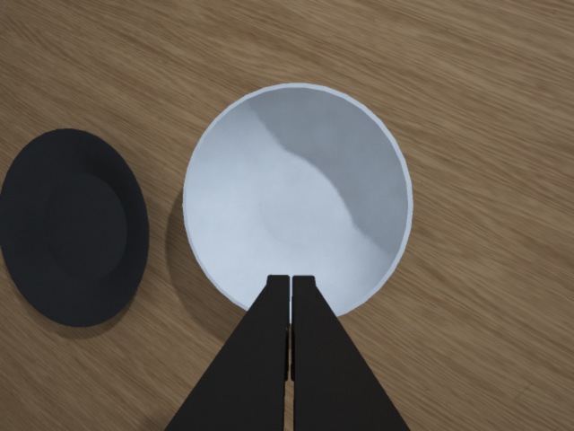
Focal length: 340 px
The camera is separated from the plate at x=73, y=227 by 36cm.
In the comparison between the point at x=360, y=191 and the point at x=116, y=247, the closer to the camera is the point at x=360, y=191.
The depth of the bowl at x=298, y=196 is 28cm.
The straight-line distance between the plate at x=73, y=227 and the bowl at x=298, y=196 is 25cm.
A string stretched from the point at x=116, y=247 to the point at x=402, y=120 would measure 29cm.
